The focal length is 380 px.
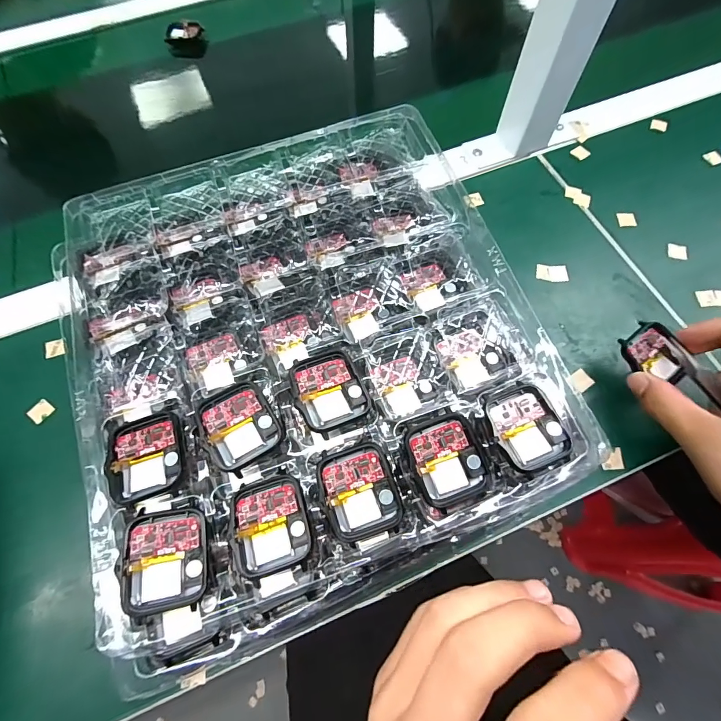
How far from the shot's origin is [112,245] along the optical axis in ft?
0.870

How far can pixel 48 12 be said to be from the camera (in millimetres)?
612

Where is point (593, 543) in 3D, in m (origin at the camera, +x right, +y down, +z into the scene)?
(0.521, 0.408, 0.839)

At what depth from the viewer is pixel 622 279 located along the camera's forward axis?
1.094ft

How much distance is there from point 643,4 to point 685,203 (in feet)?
5.240

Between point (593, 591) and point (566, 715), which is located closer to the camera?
point (566, 715)

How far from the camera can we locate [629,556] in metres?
0.775

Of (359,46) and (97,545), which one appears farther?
(359,46)

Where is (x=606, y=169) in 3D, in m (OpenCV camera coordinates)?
(0.252, -0.196, 0.385)

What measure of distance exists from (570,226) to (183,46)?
0.531 metres

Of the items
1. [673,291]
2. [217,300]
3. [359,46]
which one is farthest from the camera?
[359,46]

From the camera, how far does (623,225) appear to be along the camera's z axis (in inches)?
14.01

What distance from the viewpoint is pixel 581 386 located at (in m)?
0.297

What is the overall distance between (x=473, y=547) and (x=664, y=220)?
1.145 ft

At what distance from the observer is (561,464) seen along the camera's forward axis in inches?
7.90

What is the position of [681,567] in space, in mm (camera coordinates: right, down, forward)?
(589, 381, 690)

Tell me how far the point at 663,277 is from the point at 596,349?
10.3 centimetres

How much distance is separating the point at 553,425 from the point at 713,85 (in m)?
0.553

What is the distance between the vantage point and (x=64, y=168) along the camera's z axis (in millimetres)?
829

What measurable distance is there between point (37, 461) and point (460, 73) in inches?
53.79

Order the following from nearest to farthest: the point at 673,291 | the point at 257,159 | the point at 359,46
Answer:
the point at 257,159
the point at 673,291
the point at 359,46

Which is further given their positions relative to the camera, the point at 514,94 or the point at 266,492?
the point at 514,94

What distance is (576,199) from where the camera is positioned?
0.369m
